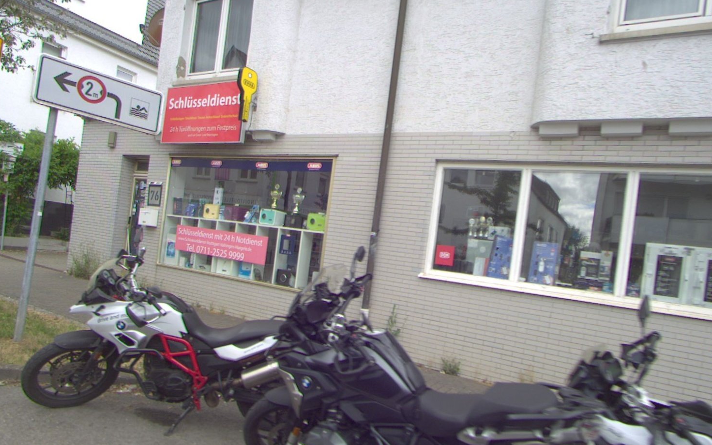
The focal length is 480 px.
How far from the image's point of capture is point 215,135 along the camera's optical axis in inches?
327

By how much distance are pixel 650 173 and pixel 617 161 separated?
361 millimetres

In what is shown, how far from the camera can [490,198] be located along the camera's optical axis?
9.65 meters

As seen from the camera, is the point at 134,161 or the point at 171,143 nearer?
the point at 171,143

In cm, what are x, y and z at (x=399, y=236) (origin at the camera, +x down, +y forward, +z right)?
(18, 655, 61)

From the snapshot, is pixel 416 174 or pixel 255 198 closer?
pixel 416 174

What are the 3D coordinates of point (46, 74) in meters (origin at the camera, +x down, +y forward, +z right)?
(-1.47, 5.16, -3.20)

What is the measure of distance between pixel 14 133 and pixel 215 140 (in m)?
9.14

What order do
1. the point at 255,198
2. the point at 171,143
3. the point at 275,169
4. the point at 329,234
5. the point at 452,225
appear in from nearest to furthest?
the point at 329,234, the point at 275,169, the point at 171,143, the point at 452,225, the point at 255,198

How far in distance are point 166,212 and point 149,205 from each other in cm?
44

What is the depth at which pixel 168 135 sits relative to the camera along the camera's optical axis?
8950 millimetres

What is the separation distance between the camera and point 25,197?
14.6 meters

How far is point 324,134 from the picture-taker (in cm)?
748

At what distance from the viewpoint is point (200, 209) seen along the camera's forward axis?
898cm

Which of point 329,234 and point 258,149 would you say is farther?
point 258,149

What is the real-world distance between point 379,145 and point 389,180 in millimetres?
524

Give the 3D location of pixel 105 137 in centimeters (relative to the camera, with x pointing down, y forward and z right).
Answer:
(-173, 1058, -536)

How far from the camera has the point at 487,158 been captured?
19.8 ft

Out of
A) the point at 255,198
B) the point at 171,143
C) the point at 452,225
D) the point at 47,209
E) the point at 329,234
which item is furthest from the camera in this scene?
the point at 47,209

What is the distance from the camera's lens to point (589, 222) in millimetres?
8351

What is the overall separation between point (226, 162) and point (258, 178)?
10.1ft

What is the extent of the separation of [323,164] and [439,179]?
1899 mm

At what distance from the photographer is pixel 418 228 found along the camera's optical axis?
21.0 feet
